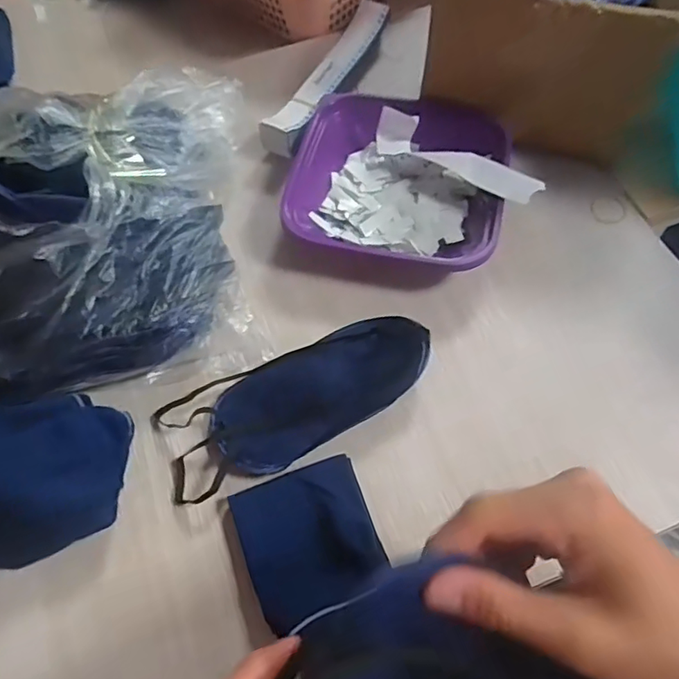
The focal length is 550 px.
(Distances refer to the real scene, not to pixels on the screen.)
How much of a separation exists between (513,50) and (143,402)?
0.424 metres

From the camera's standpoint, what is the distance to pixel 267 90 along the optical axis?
2.085 feet

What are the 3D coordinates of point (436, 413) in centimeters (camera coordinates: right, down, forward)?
(7.4, 5.7, 41.6)

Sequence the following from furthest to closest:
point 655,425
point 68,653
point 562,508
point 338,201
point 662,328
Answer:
1. point 338,201
2. point 662,328
3. point 655,425
4. point 68,653
5. point 562,508

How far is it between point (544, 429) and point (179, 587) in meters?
0.283

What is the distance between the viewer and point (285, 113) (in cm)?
53.9

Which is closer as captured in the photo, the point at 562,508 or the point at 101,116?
the point at 562,508

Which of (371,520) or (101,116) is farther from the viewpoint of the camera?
(101,116)

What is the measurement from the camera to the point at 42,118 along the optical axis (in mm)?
446

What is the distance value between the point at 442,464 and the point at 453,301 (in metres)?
0.141

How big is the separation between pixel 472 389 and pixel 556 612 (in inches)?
9.01

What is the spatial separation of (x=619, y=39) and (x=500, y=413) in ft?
1.008

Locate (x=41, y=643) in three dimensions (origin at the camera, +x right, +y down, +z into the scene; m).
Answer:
(-0.195, 0.199, 0.350)

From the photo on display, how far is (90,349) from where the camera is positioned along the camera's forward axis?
15.62 inches

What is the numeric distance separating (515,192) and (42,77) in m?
0.587

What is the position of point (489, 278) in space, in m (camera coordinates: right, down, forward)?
(0.129, -0.052, 0.474)

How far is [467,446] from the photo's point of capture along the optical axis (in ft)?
1.325

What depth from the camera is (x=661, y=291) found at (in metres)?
0.465

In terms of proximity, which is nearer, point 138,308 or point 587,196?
point 138,308

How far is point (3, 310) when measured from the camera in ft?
1.283

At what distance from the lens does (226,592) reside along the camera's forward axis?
14.19 inches

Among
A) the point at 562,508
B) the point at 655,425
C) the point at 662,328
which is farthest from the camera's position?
the point at 662,328

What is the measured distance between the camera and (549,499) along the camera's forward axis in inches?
8.41
